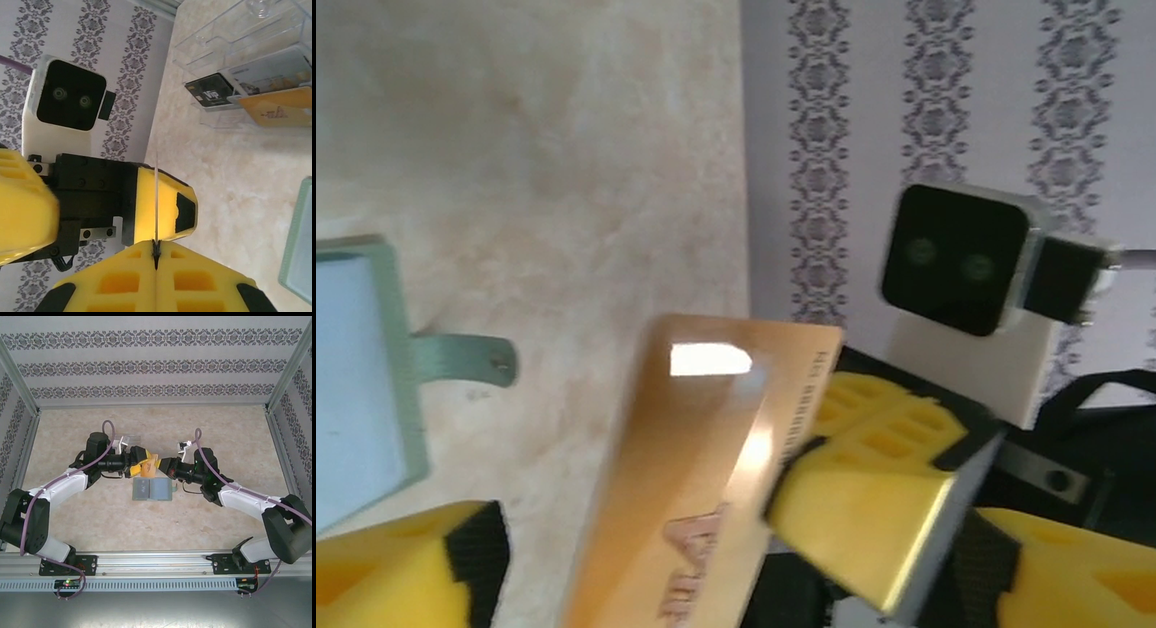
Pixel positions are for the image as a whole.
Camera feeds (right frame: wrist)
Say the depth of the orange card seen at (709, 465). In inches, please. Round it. 4 in
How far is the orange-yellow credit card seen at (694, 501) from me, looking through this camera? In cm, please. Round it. 9 cm
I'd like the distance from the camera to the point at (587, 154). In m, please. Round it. 0.36 m
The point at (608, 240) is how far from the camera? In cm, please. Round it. 39 cm
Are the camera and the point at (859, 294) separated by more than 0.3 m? yep
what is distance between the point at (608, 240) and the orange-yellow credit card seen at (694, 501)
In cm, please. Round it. 32 cm
